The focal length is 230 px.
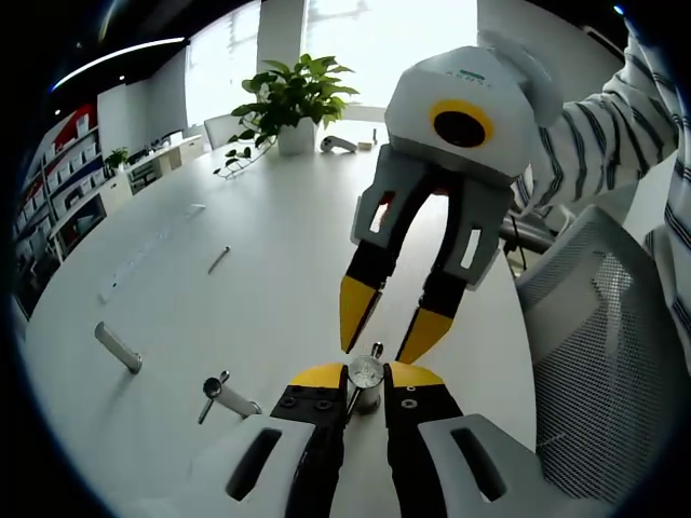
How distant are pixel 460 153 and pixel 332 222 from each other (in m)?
0.270

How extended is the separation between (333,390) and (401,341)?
0.416 feet

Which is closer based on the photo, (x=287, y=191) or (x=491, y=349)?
(x=491, y=349)

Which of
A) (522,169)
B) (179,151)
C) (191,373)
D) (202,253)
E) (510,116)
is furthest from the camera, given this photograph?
(179,151)

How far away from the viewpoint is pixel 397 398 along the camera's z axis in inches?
3.05

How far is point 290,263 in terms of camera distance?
27.0 centimetres

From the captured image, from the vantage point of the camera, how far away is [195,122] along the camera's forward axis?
8.123 feet

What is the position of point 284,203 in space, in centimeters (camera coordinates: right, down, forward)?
(-14.1, -11.1, 39.6)

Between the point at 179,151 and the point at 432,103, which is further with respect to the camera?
the point at 179,151

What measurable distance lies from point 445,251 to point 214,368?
0.210 m

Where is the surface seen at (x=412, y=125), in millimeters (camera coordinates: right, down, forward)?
(24, -62, 87)

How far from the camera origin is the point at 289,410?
2.56 inches

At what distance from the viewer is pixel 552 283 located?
210 millimetres

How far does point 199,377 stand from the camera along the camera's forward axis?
5.85 inches

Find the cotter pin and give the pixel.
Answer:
[377, 350]

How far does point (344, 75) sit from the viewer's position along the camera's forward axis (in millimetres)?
1733

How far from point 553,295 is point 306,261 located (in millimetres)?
318

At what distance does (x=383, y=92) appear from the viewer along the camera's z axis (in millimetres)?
1778
